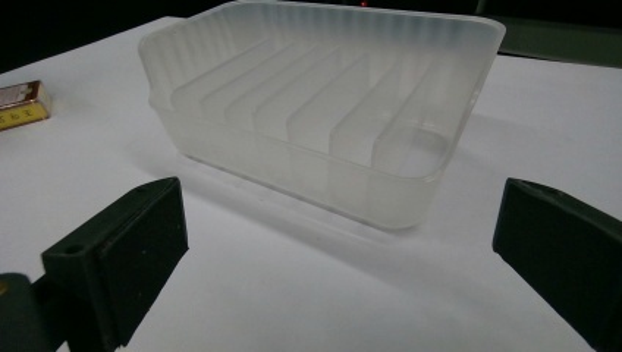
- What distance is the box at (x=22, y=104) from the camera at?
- About 0.325 meters.
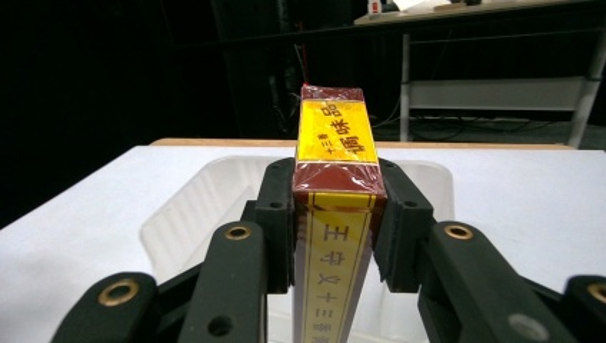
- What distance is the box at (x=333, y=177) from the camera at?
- About 0.086 meters.
